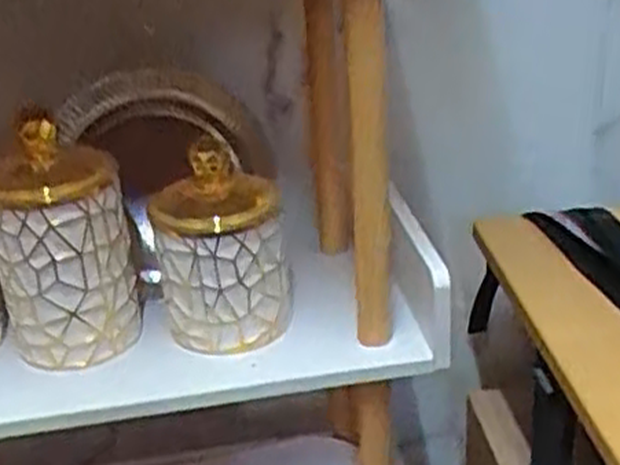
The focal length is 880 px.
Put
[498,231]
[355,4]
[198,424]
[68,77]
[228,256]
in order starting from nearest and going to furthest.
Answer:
[355,4]
[228,256]
[498,231]
[68,77]
[198,424]

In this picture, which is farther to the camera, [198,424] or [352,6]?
[198,424]

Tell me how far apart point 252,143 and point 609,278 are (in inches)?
14.15

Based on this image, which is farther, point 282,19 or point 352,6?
point 282,19

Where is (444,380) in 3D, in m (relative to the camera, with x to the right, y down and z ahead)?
(0.169, 0.185, 1.097)

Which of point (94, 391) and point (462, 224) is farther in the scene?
point (462, 224)

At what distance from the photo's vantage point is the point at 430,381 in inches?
43.46

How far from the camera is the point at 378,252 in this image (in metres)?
0.709

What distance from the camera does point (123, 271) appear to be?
70.0cm

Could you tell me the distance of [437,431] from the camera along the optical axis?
112.4cm

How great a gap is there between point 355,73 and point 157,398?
0.943ft

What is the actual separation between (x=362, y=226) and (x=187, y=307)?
0.155 metres

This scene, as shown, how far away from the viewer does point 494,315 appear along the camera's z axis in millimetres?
932

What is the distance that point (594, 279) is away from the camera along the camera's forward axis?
76.2 centimetres

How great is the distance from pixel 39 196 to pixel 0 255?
5.4 centimetres

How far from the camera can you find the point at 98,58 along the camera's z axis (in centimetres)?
101.4

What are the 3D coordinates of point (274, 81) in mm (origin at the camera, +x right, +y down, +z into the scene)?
(-43, -179, 1045)

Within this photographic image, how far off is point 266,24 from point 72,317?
50.1 centimetres

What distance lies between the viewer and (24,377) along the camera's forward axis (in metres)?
0.701

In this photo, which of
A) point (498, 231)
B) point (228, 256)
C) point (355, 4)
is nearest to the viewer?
point (355, 4)

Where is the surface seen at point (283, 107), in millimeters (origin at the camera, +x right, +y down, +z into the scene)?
(-31, -148, 1041)

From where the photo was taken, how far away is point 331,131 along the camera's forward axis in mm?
728
